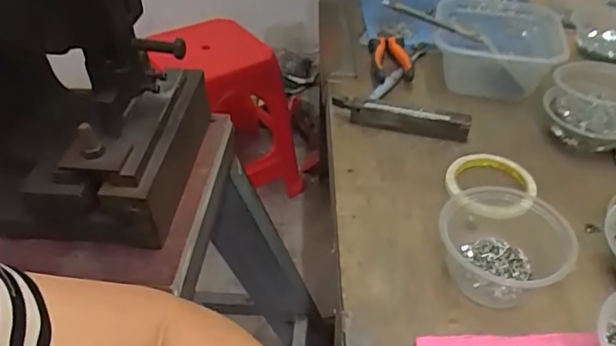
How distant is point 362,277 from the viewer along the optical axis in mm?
475

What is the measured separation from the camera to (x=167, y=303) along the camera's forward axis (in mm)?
353

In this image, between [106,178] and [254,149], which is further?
[254,149]

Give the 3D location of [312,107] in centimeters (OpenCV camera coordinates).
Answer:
(1.7, -21.2, 167.5)

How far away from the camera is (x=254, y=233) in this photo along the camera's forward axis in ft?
2.89

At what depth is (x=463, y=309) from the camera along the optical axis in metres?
0.45

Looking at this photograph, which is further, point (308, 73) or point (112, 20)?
point (308, 73)

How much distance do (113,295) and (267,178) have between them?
1229mm

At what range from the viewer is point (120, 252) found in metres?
0.56

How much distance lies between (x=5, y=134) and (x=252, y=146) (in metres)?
0.96

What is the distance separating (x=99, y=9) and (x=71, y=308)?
0.31m

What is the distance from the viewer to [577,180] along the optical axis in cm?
58.7

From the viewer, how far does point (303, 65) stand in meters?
1.71

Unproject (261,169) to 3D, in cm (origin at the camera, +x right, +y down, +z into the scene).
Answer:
(-13.4, -1.1, 153.0)

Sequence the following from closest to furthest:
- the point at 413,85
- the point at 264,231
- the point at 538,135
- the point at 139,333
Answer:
the point at 139,333
the point at 538,135
the point at 413,85
the point at 264,231

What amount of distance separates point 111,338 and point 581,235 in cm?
44.3

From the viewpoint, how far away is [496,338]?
0.41 meters

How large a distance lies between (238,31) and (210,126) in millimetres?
769

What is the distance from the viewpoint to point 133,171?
51.2cm

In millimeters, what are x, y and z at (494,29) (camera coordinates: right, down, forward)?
(287, -221, 779)

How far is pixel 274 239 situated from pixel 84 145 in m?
0.44

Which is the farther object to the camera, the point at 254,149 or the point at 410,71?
the point at 254,149

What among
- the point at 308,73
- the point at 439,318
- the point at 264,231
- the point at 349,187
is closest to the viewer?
the point at 439,318
